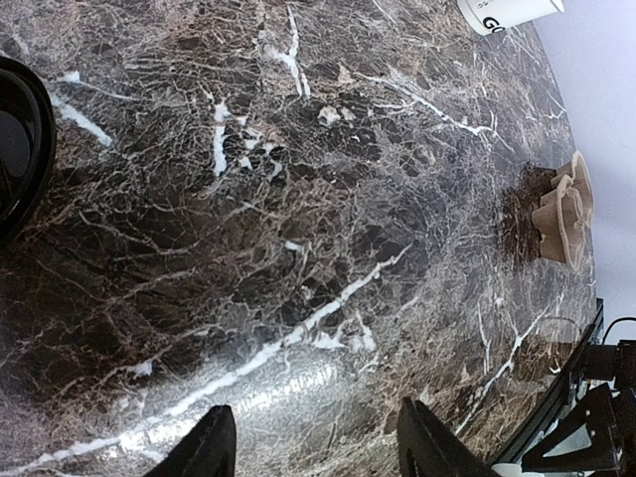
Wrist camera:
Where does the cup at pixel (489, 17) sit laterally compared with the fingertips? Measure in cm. 20.2 to the right
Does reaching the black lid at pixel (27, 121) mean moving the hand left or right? left
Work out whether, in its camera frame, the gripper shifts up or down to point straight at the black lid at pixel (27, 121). up
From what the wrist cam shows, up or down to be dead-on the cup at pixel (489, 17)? up
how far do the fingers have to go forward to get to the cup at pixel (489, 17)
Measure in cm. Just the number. 31.3
